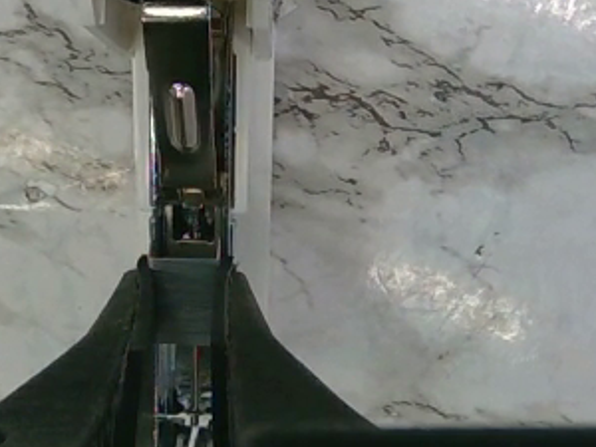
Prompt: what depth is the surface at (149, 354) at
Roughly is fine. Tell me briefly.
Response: The surface at (149, 354) has a depth from the camera of 11 cm.

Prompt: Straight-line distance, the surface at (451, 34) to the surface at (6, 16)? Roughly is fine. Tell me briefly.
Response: The distance from the surface at (451, 34) to the surface at (6, 16) is 10 cm.

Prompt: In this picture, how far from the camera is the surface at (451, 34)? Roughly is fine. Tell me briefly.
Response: Measured from the camera, the surface at (451, 34) is 17 cm away.

